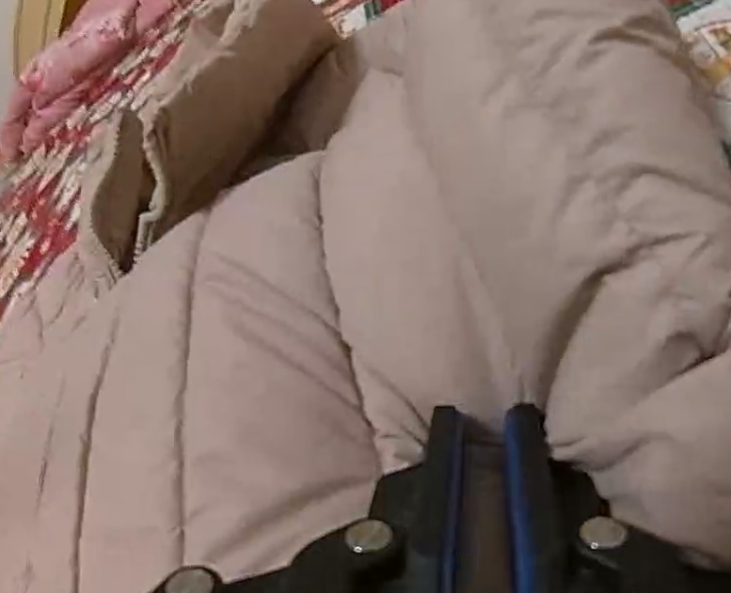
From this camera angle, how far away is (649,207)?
9.1 centimetres

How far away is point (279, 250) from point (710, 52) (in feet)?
0.49

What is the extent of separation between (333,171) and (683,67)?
0.10 metres

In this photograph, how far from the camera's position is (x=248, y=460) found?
12.7cm

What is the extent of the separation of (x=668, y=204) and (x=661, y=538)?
57 mm

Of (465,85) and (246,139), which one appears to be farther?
(246,139)

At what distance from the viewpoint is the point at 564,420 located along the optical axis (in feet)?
0.32

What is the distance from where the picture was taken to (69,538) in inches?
6.46

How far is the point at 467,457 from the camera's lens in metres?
0.11

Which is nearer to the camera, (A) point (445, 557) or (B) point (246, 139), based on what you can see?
(A) point (445, 557)

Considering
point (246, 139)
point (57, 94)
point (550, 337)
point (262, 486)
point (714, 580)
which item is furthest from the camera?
point (57, 94)

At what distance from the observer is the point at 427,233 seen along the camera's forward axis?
0.429ft

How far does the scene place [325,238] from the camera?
15.8 centimetres

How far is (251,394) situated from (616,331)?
0.09 metres

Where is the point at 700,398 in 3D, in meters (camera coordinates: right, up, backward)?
(0.051, -0.016, -0.077)

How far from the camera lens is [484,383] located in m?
0.12

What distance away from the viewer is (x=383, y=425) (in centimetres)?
12.4

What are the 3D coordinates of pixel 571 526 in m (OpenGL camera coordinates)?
(0.030, -0.036, -0.079)

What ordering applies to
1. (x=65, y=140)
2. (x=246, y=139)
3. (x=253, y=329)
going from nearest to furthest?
(x=253, y=329) < (x=246, y=139) < (x=65, y=140)

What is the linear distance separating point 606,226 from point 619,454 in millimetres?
39

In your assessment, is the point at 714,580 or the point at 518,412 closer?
the point at 714,580

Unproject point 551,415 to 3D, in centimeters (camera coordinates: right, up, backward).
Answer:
(3.4, -2.2, -10.0)

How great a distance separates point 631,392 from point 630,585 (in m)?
0.04
